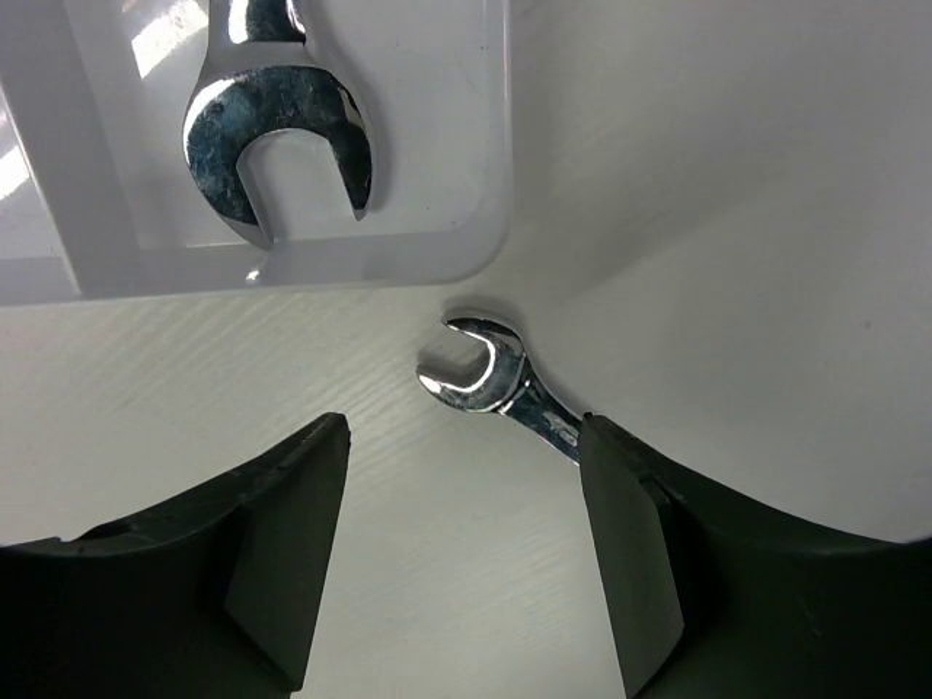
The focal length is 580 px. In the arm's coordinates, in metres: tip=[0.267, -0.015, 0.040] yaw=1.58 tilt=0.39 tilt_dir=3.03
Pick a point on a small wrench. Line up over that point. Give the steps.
Small wrench: pixel (487, 377)
Where the gripper would land: (457, 358)
Error right in the picture ≈ 0.009 m
Error up in the picture ≈ -0.005 m
Picture right, in the arm's axes = (cos(yaw), sin(yaw)) = (cos(1.58), sin(1.58)) = (-0.009, 1.000)
Picture up, in the arm's axes = (-sin(yaw), cos(yaw)) = (-1.000, -0.009)
Move = error right * picture right + error up * picture up = 0.009 * (-0.009, 1.000) + (-0.005) * (-1.000, -0.009) = (0.005, 0.009) m
New position = tip + move = (0.267, -0.015) + (0.005, 0.009) = (0.272, -0.006) m
Length of the move = sqrt(0.005^2 + 0.009^2) = 0.010 m
Already lined up (within 0.02 m)? 0.010 < 0.02, so yes
